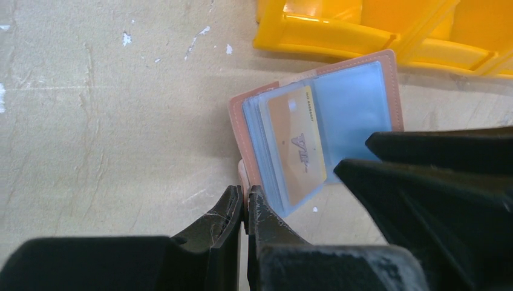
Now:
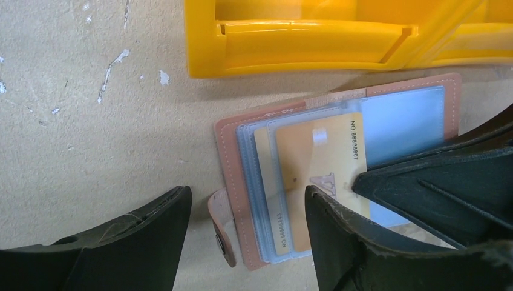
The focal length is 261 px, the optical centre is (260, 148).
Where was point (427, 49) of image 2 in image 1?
[406, 51]
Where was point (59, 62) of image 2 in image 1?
[166, 28]
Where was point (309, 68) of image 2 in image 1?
[329, 53]
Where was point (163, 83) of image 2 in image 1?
[227, 53]
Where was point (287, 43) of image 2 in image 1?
[318, 33]
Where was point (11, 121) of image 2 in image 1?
[130, 63]
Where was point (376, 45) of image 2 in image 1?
[373, 44]
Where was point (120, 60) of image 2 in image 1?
[203, 33]
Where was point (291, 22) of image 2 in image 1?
[323, 20]
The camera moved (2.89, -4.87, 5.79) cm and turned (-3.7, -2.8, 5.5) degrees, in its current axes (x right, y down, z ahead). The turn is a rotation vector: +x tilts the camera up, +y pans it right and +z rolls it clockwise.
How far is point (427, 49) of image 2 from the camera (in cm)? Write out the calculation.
Match in image 1: (406, 51)
Lens distortion: small
Without the rotation = (406, 51) rotated by (3.7, 2.8, -5.5) degrees = (416, 13)
Disparity in y = 13 − 49 = -36 px
Pixels from centre = 13 − 148 = -135 px
Depth = (focal length × move down − pixels from centre × move ahead) / disparity = (261 × (-4.87) − (-135) × 5.79) / (-36) = (-1271.07 − (-781.65)) / (-36) = -489.42 / (-36) = 13.6 cm
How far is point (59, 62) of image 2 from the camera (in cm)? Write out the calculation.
Match in image 1: (166, 28)
Lens distortion: small
Without the rotation = (166, 28) rotated by (3.7, 2.8, -5.5) degrees = (166, 19)
Disparity in x = 166 − 59 = 107 px
Pixels from centre = 166 − 260 = -94 px
Depth = (focal length × move right − pixels from centre × move ahead) / disparity = (261 × 2.89 − (-94) × 5.79) / 107 = (754.29 − (-544.26)) / 107 = 1298.55 / 107 = 12.1 cm
